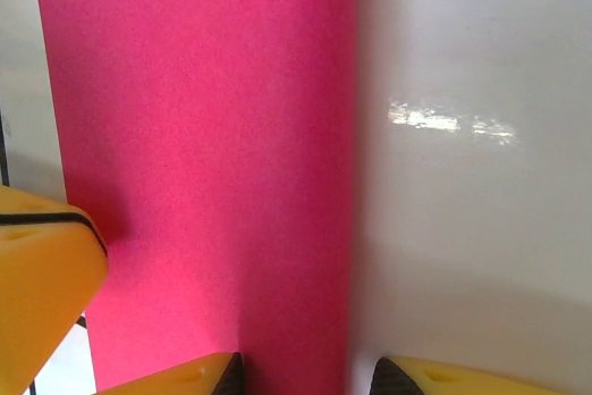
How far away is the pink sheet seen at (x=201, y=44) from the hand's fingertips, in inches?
3 inches
